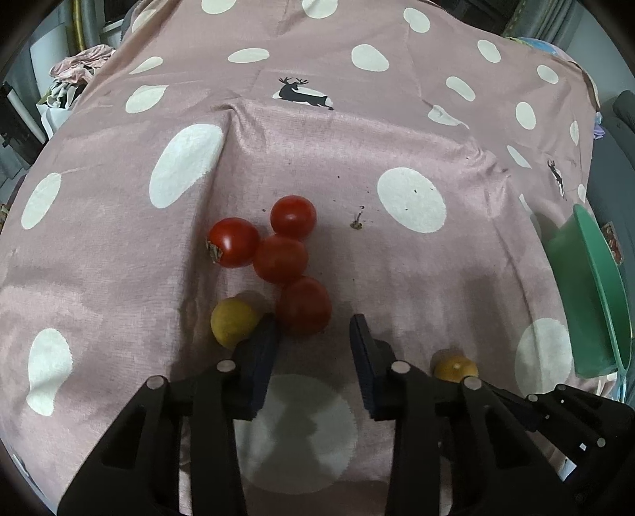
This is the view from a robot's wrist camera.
- the depth at point column 245, row 418, in centimeters? Answer in JSON.
- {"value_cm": 6.5}
- depth from camera for point column 185, row 169
Give it in centimeters. Answer in JSON.
- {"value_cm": 13.0}
- distance from camera to point column 507, row 321, in centimeters? Answer in JSON.
- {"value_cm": 14.3}
- What's the length of the vector from point column 185, row 169 to point column 245, row 418, in centimeters? Answer in JSON.
- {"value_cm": 14.0}
- How far away from the viewer does point column 220, row 210 sit, in centimeters? Answer in JSON.
- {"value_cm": 13.6}
- Please give distance of point column 507, row 321 from point column 301, row 151. Give it in centimeters. Answer in JSON.
- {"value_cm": 21.3}
- Tell me how far it is between point column 267, row 408 and point column 257, row 255. Give it in centimeters. Answer in JSON.
- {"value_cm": 7.7}
